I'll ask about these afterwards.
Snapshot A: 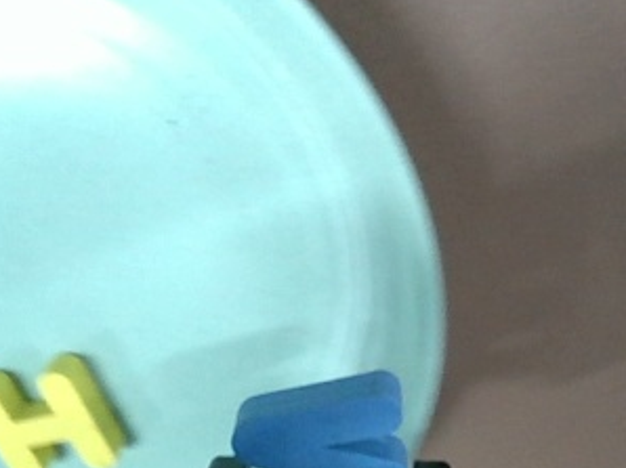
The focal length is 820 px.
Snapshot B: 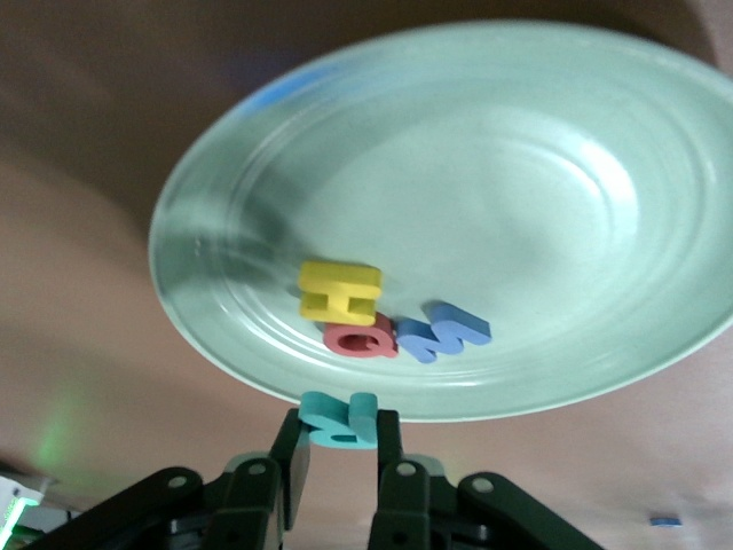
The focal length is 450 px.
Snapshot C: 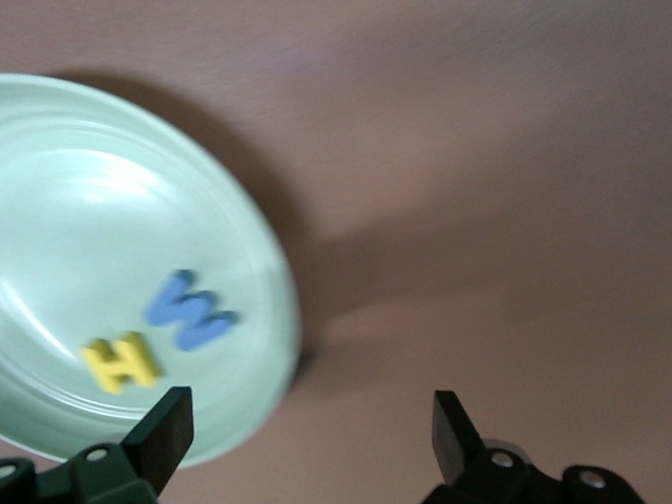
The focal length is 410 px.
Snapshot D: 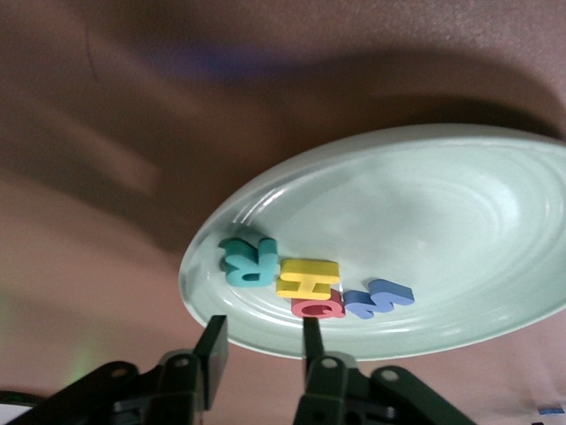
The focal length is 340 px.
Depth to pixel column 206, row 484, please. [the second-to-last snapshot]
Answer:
Roughly 10.3 inches.
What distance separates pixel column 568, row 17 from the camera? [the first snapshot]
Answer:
About 6.3 inches.
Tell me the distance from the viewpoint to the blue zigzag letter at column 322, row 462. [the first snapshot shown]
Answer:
Depth: 5.8 inches.
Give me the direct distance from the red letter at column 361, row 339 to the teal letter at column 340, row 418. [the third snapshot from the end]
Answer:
The distance is about 3.0 inches.
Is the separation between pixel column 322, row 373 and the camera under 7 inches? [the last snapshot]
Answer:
yes
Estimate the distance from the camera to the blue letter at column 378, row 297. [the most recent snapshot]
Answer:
8.0 inches, roughly.
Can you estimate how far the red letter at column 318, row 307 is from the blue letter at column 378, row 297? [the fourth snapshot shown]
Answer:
Around 1.5 inches, point to point.
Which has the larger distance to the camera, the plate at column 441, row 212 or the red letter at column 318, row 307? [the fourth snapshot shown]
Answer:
The farther one is the red letter.
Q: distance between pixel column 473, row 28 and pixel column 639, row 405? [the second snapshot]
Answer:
Estimated: 11.6 inches.
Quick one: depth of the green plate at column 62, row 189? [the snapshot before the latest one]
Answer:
Roughly 7.3 inches from the viewpoint.
